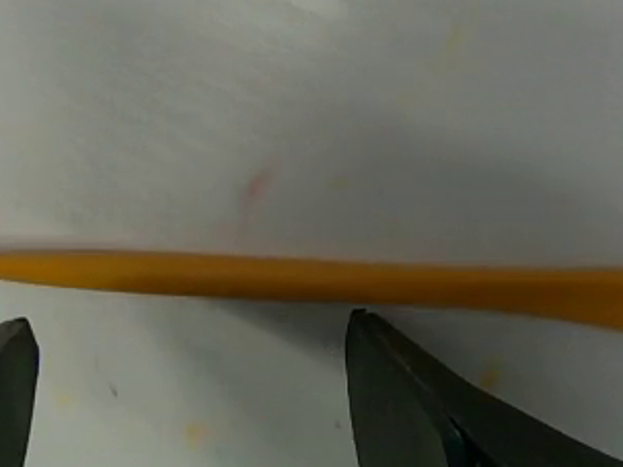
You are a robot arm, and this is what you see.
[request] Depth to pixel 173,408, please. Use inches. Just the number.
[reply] 7.1
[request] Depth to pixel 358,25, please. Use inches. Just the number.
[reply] 4.9
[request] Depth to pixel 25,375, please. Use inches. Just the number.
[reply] 5.3
